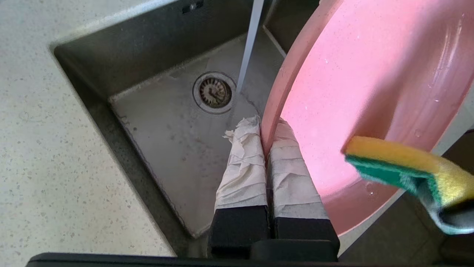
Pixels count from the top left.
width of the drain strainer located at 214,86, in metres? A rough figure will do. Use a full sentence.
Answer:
The span of the drain strainer located at 214,86 from edge to edge is 0.10 metres.
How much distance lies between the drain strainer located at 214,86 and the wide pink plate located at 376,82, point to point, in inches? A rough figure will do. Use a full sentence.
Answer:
Measured point to point, the drain strainer located at 214,86 and the wide pink plate located at 376,82 are 19 inches apart.
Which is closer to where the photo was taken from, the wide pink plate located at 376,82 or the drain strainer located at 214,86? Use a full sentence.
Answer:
Looking at the wide pink plate located at 376,82 and the drain strainer located at 214,86, what sits nearer the lens is the wide pink plate.
